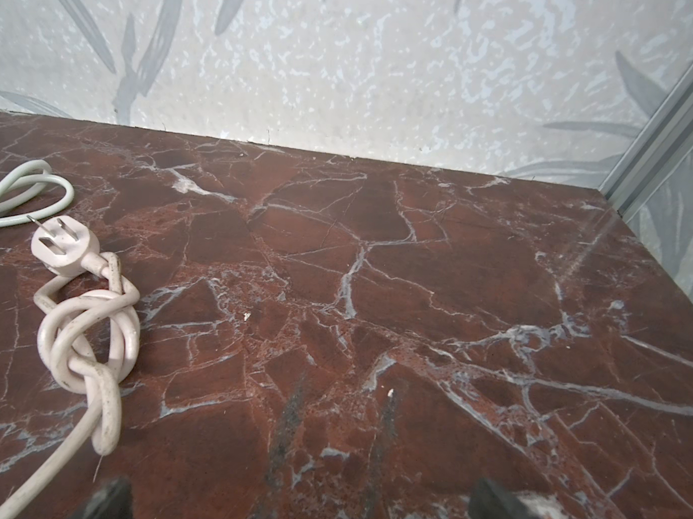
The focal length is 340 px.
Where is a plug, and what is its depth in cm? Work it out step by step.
Pixel: (64, 241)
Opposite edges: (63, 215), (70, 276)
Size in the image = √((70 - 63)² + (276 - 215)²) = 61 px
Actual size ≈ 3.9 cm
Depth = focal length × actual size / size in the image = 340 × 3.9 / 61 = 21.7 cm
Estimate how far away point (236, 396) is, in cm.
19.2
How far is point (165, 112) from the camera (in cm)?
42.3
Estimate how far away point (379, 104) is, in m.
0.386
